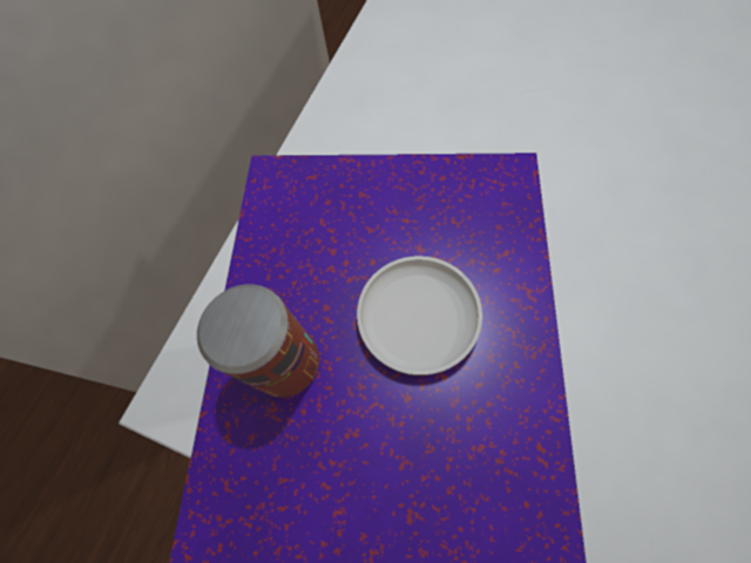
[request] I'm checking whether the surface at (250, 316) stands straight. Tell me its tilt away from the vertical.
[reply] around 90°
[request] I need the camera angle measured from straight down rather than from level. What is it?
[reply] around 23°
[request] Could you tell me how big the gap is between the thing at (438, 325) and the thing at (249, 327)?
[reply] around 44 millimeters
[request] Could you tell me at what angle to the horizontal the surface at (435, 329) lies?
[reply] around 0°
